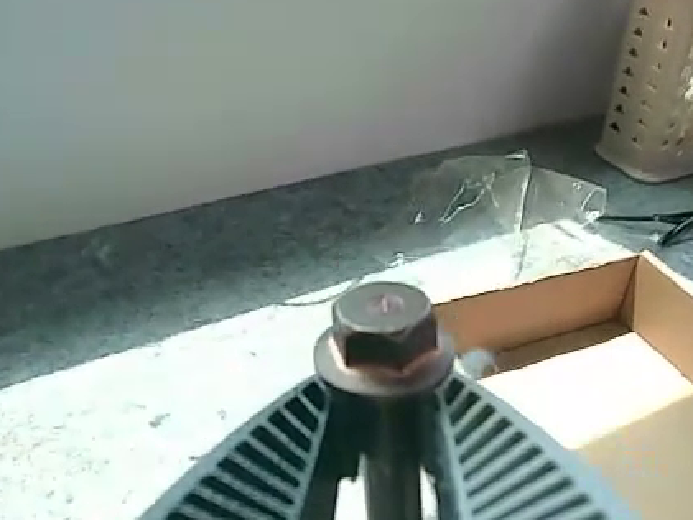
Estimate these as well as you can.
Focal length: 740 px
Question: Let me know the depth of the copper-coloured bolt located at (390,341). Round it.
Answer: 4 in

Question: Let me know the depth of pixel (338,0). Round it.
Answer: 19 in

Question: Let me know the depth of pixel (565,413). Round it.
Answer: 15 in

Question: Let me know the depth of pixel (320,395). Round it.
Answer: 5 in

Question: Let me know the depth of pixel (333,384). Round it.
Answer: 4 in

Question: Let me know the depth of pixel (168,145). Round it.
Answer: 19 in

